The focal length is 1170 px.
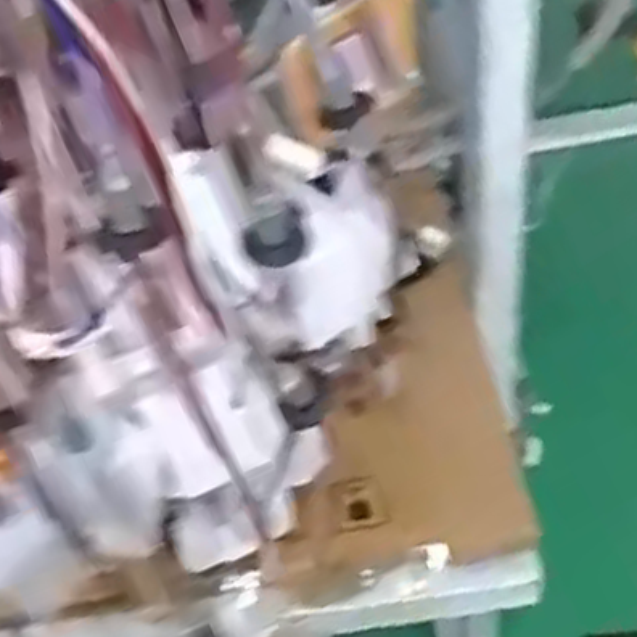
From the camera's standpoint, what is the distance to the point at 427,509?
26.06 inches

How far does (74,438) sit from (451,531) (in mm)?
237

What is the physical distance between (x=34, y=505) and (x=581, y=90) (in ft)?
5.279

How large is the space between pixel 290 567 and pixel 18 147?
0.943 feet

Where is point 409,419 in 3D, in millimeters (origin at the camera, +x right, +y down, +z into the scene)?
(55, 61, 702)

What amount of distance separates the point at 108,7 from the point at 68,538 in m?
0.222

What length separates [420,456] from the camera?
0.687 meters

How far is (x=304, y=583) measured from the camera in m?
0.633

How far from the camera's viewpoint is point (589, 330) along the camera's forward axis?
165.4cm

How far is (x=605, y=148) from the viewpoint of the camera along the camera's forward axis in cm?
179.2

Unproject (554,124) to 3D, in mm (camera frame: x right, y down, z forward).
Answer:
(366, -299, 1819)

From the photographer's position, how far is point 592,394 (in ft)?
5.135

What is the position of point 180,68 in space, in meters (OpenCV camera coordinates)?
(-0.056, -0.103, 0.504)

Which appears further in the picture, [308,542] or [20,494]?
[308,542]

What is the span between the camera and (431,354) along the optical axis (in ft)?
2.361

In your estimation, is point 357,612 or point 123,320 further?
point 357,612

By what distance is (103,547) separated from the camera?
0.527 metres

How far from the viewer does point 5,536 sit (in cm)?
50.9

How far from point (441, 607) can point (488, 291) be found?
0.204 metres

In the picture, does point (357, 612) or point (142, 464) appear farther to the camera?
point (357, 612)

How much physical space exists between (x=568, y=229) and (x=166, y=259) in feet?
4.410
